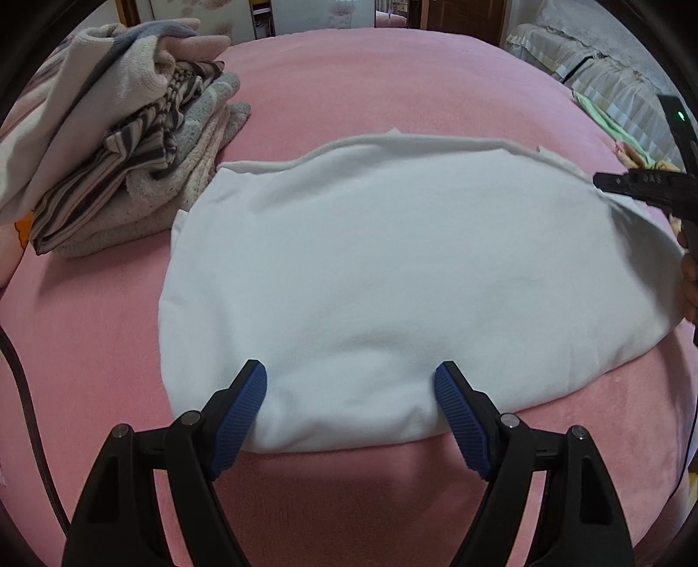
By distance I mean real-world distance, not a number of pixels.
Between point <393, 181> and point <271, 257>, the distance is nine centimetres.
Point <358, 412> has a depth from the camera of ten centimetres.
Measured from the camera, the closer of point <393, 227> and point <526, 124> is point <393, 227>.
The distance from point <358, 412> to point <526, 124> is thirty-five centimetres.
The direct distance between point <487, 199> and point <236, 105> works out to twenty-nine centimetres.
